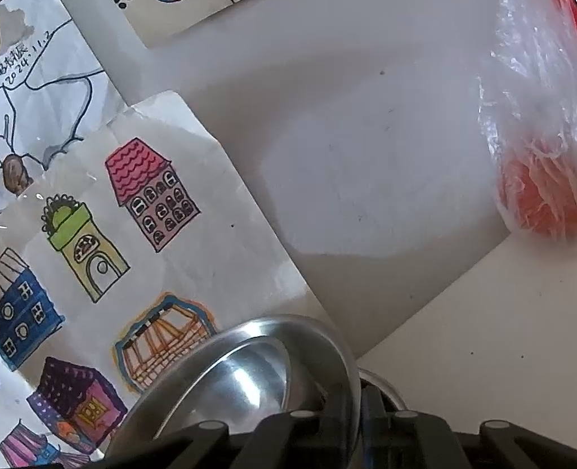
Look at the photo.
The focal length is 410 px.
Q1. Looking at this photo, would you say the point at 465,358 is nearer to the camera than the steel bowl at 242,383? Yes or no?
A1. no

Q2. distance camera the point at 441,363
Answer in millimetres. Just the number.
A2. 234

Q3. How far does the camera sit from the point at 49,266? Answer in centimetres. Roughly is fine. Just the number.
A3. 23

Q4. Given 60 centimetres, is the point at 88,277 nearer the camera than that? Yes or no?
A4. yes

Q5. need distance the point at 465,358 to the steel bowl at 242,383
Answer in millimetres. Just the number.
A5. 133

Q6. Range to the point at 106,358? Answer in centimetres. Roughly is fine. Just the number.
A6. 25

